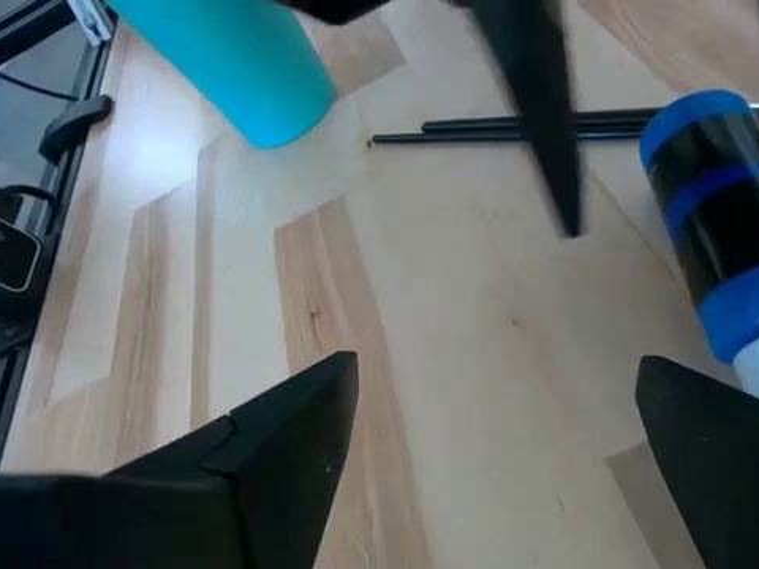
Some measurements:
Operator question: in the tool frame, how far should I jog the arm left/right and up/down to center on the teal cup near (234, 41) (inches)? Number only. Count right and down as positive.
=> [-4.2, -3.1]
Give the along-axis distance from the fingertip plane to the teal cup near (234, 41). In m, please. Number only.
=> 0.157
